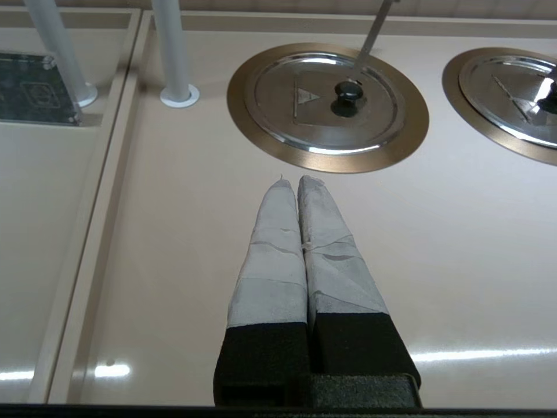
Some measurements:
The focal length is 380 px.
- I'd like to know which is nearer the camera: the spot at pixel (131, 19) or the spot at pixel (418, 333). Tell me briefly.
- the spot at pixel (418, 333)
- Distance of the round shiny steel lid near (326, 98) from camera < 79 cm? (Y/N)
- Y.
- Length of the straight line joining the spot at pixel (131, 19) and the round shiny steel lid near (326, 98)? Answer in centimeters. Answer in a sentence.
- I get 35.1 cm.
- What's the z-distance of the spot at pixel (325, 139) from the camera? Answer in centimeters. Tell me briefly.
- 51.7 cm, roughly.
